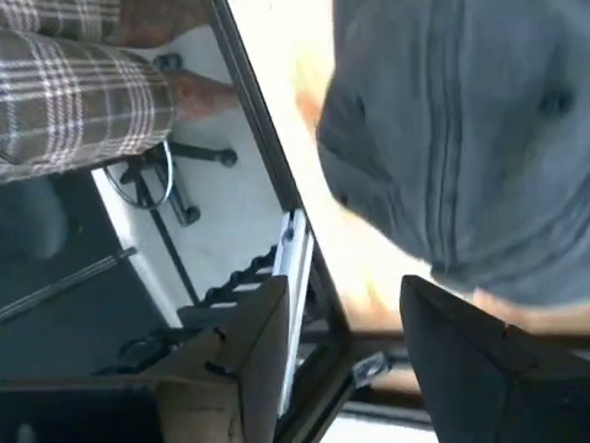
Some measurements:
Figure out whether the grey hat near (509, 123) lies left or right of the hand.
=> right
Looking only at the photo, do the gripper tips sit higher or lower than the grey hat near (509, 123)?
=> lower
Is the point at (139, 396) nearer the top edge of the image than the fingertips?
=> no
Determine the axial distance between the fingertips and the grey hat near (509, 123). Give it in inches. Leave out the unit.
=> 1.3
